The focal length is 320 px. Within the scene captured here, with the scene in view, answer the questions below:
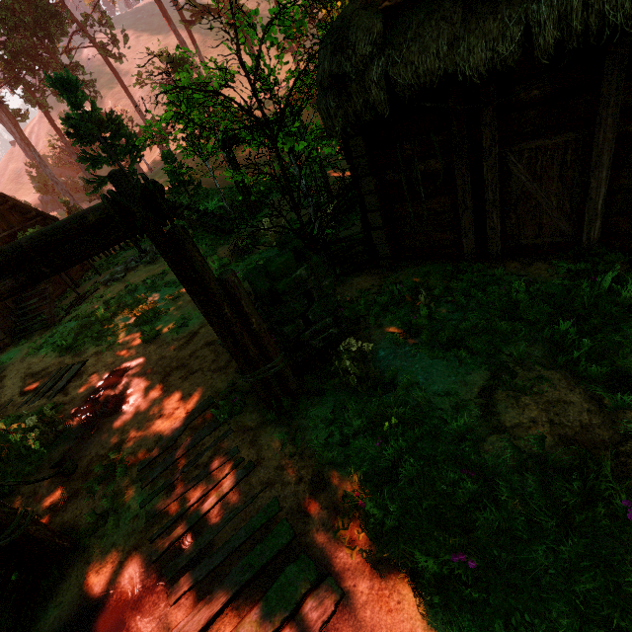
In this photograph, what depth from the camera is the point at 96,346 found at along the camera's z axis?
31.3 ft

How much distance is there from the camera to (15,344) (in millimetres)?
13242

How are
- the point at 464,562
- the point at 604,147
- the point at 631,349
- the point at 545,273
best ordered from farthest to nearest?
1. the point at 545,273
2. the point at 604,147
3. the point at 631,349
4. the point at 464,562

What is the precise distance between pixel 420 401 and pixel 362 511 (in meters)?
1.43

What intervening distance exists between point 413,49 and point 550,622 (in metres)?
6.24

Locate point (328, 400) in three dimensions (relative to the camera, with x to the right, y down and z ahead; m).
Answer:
(0.19, 1.28, 4.78)

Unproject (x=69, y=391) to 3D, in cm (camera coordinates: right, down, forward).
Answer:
(-621, 190, 796)

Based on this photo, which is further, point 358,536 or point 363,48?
point 363,48

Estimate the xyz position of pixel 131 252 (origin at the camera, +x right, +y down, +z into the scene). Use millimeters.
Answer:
(-10691, -3697, 18344)

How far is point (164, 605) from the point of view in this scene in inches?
134

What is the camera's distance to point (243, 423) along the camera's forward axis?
5.11m

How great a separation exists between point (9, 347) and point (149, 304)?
25.7 ft

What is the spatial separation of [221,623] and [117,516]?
2.37 m

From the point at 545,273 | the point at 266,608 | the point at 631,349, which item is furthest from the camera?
the point at 545,273

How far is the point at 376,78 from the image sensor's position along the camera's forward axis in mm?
4773

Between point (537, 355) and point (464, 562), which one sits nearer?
point (464, 562)

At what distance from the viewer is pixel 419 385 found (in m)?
4.28

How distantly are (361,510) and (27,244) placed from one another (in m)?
4.20

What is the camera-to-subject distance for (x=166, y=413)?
19.7 ft

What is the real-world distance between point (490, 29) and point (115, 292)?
1390 centimetres

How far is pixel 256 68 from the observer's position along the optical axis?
4.78 meters

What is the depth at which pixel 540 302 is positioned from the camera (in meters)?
4.66

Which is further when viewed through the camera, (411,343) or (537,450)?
(411,343)
